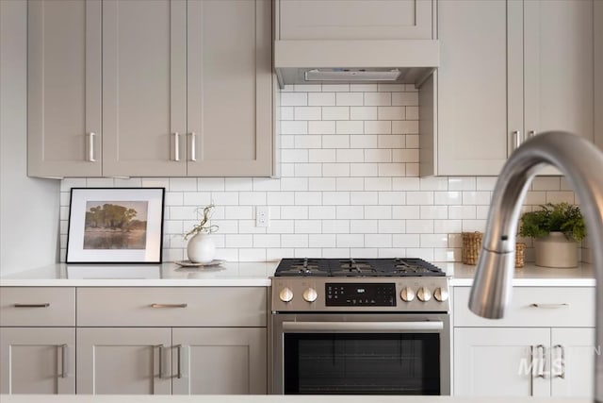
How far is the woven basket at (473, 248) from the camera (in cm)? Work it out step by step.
Edges: (471, 231), (471, 265)
Physical size: about 18.2 cm
Size in the image = 265 - 231 = 34 px
Focal length: about 500 px
Depth = focal length * physical size / size in the image = 500 * 18.2 / 34 = 267.6 cm
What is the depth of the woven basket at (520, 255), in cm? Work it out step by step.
Edges: (521, 242), (519, 268)
Physical size: about 13.4 cm
Size in the image = sqrt((521 - 519)^2 + (268 - 242)^2) = 26 px
Depth = focal length * physical size / size in the image = 500 * 13.4 / 26 = 257.7 cm
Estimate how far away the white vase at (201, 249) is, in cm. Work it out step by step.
Edges: (201, 232), (201, 263)
Physical size: about 16.5 cm
Size in the image = 263 - 232 = 31 px
Depth = focal length * physical size / size in the image = 500 * 16.5 / 31 = 266.1 cm
